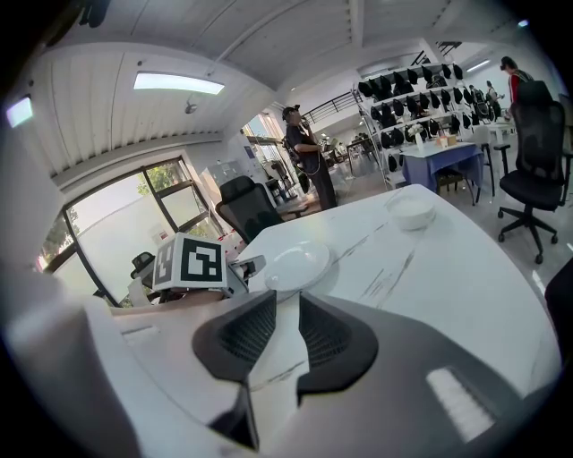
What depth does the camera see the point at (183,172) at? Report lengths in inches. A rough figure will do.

101 inches.

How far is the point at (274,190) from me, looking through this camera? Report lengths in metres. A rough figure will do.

4.37 metres.

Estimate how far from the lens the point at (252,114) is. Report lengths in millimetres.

2619 millimetres.

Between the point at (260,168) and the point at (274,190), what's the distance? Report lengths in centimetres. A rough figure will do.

91 centimetres.

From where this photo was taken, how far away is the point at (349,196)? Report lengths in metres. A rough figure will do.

2.62 metres.

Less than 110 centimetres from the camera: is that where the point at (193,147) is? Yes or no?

No.

